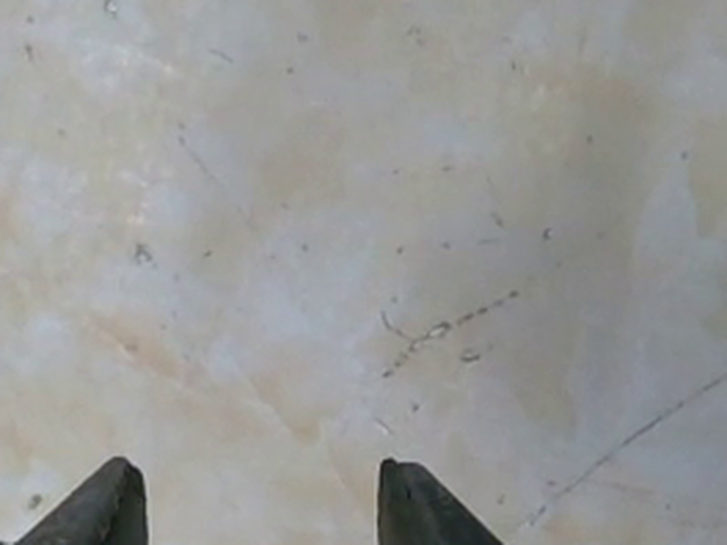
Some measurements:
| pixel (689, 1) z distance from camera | 7in |
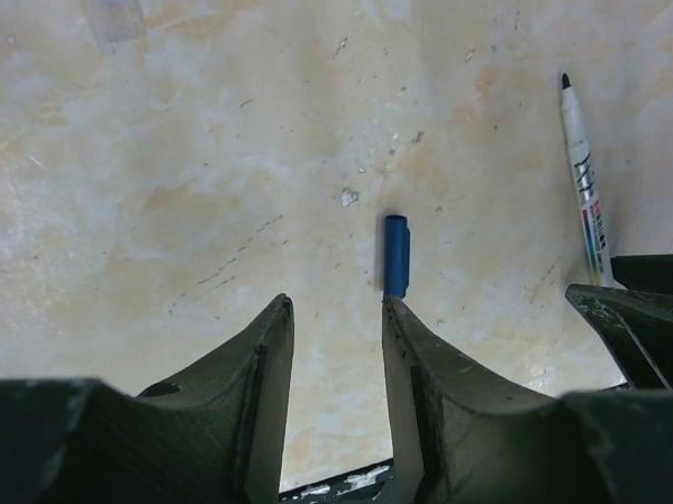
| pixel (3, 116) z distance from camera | 6in |
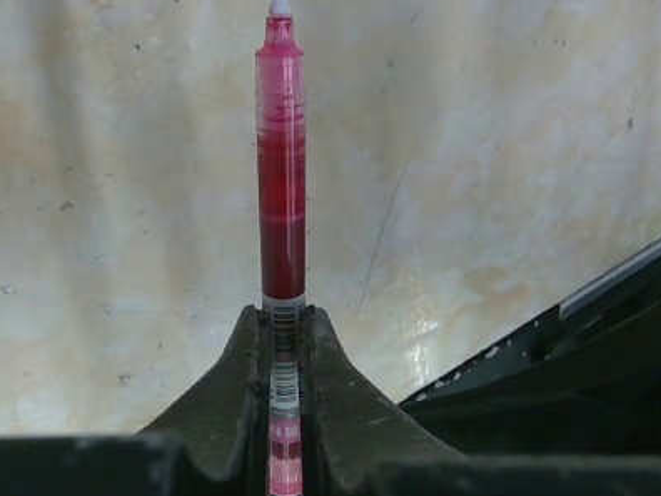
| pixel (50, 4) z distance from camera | 6in |
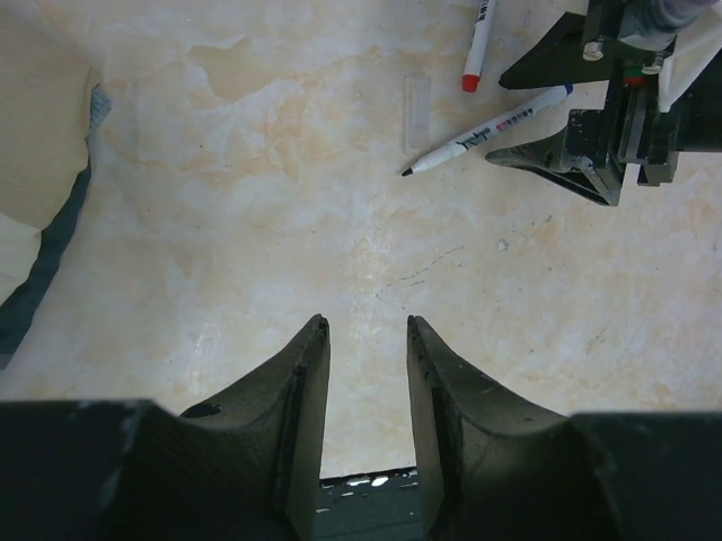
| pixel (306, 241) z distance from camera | 10in |
